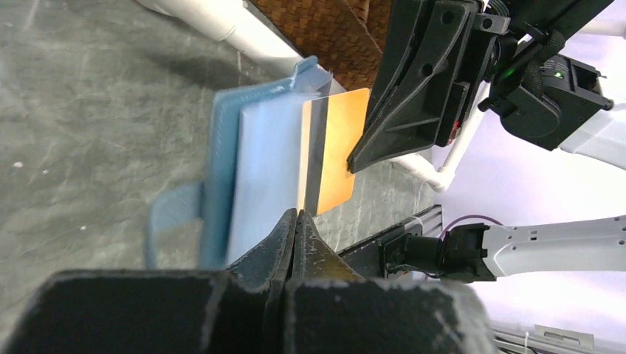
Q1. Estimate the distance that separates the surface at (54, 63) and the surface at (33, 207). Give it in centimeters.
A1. approx. 7.7 centimeters

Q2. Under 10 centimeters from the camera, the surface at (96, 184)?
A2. no

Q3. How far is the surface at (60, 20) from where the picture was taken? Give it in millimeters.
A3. approx. 171 millimeters

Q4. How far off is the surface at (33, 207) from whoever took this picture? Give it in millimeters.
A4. approx. 161 millimeters

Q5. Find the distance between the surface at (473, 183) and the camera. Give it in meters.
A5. approx. 0.767 meters

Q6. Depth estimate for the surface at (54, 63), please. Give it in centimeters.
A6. approx. 16.9 centimeters

